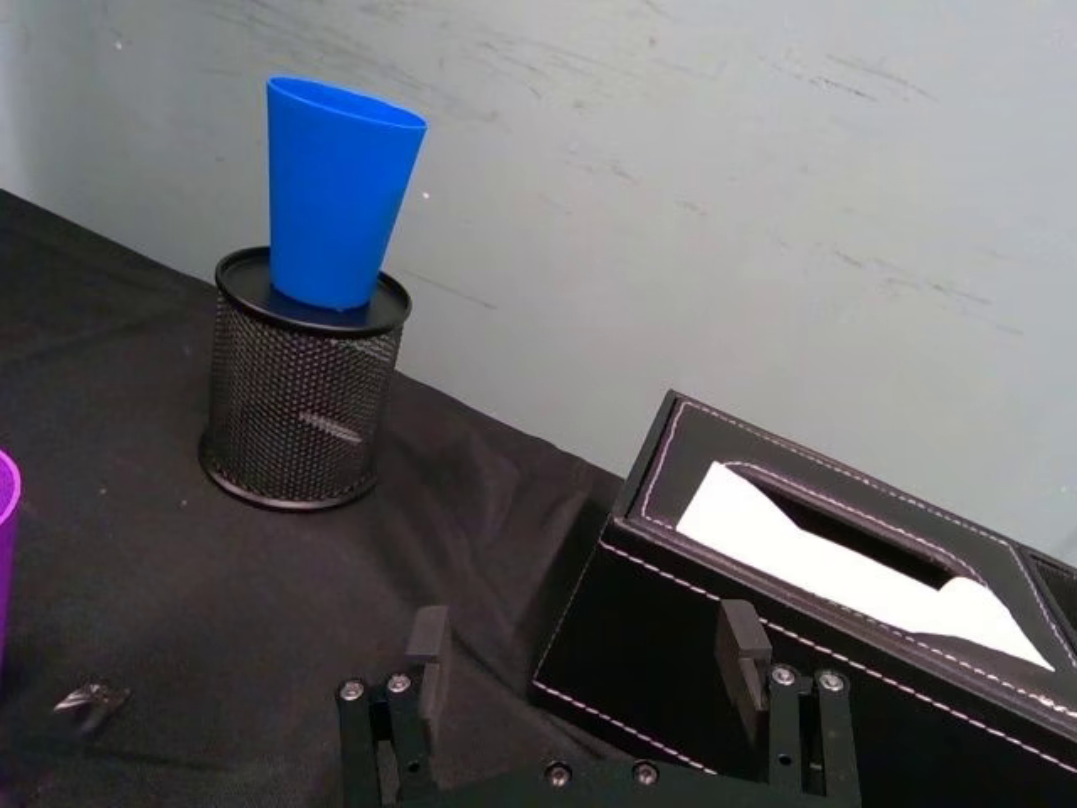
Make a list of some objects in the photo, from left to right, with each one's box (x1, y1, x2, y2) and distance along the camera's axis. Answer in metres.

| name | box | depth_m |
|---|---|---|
| black mesh pen holder | [200, 247, 411, 510] | 0.278 |
| blue plastic cup | [268, 77, 427, 310] | 0.247 |
| black leather tissue box | [532, 392, 1077, 808] | 0.236 |
| white tissue | [676, 463, 1053, 670] | 0.243 |

